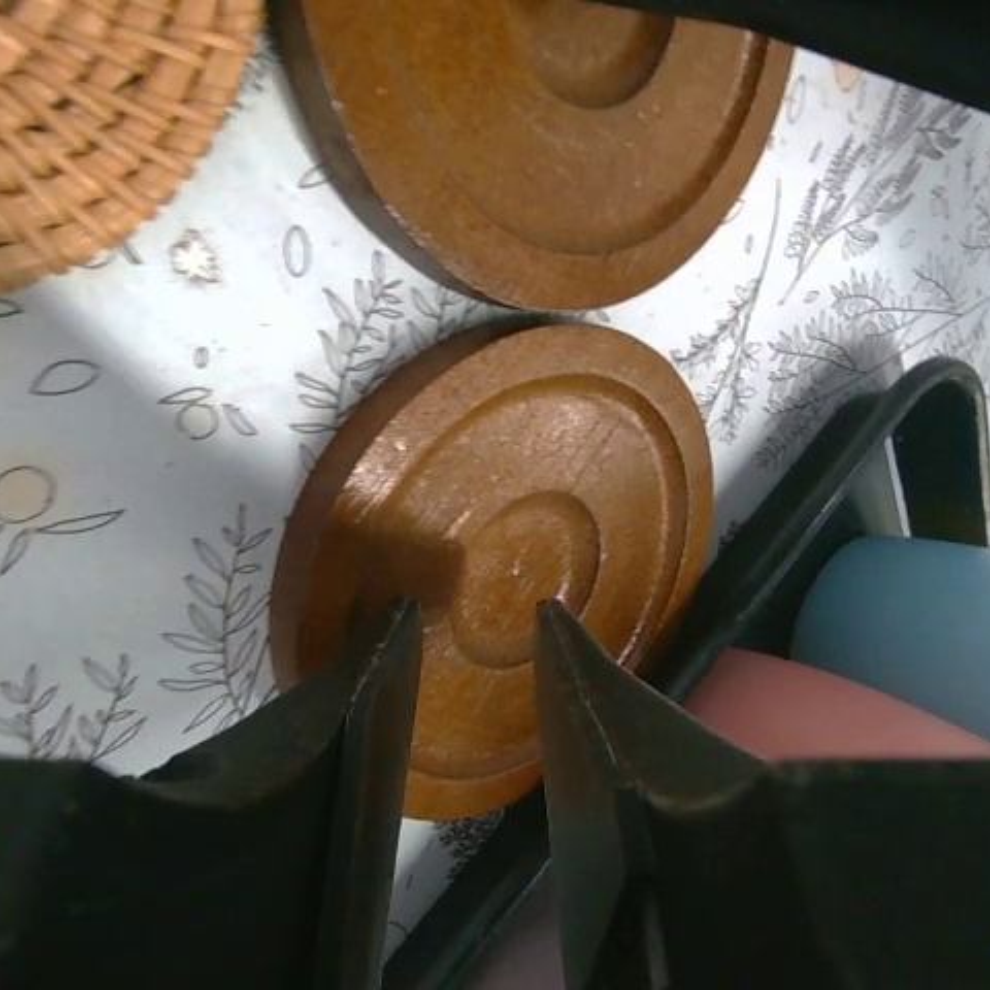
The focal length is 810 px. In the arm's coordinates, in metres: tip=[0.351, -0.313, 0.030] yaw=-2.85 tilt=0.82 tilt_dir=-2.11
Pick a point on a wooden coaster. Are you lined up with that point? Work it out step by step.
Wooden coaster: at (549, 153)
Where the gripper would land if it went straight down: (444, 589)
Error right in the picture ≈ 0.020 m
Error up in the picture ≈ 0.078 m
Picture right, in the arm's axes = (cos(yaw), sin(yaw)) = (cos(-2.85), sin(-2.85)) = (-0.958, -0.287)
Picture up, in the arm's axes = (-sin(yaw), cos(yaw)) = (0.287, -0.958)
Move = error right × picture right + error up × picture up = 0.020 × (-0.958, -0.287) + 0.078 × (0.287, -0.958) = (0.003, -0.080) m
Target = tip + move = (0.351, -0.313) + (0.003, -0.080) = (0.354, -0.393) m
Length of the move = √(0.003² + (-0.080)²) = 0.080 m
Lined up (within 0.02 m)? 0.080 ≥ 0.02, so no
